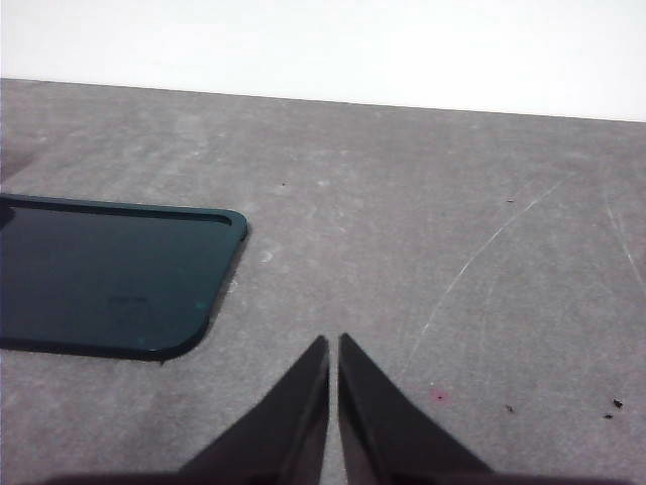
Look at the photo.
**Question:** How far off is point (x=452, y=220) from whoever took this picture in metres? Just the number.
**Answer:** 0.412

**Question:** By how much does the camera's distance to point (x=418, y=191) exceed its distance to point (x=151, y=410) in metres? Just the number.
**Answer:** 0.224

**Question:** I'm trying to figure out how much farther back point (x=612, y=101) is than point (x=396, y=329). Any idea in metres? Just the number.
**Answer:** 0.363

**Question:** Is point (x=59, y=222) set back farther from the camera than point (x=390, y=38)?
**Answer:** no

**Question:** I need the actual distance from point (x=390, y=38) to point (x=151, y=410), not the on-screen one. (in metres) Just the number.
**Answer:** 0.574

